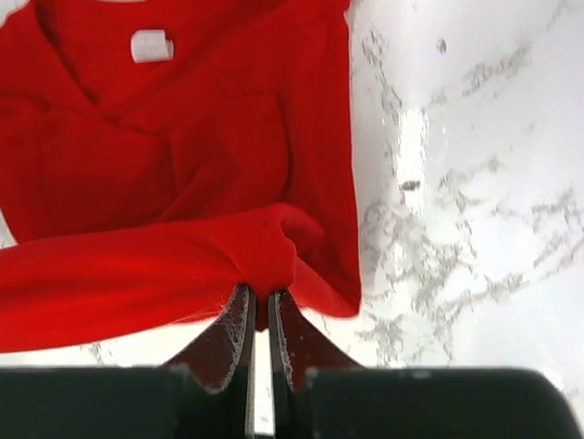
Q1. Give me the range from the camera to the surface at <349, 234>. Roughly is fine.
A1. 28 centimetres.

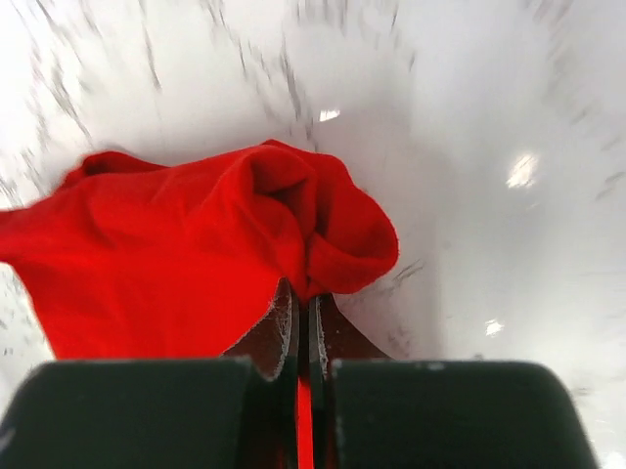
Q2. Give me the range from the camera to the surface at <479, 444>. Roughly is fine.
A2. 3 centimetres.

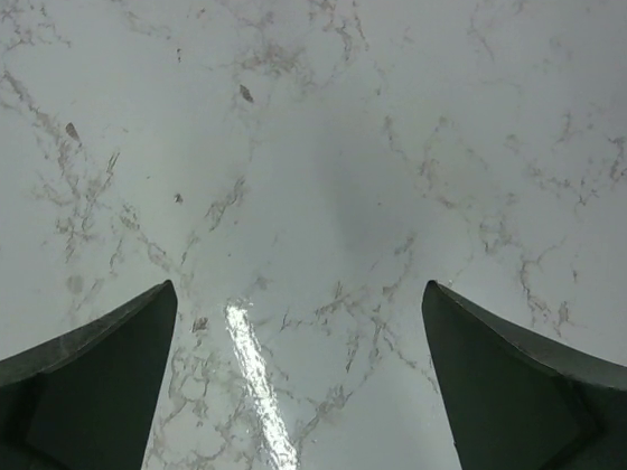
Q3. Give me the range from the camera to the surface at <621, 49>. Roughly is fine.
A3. 24 centimetres.

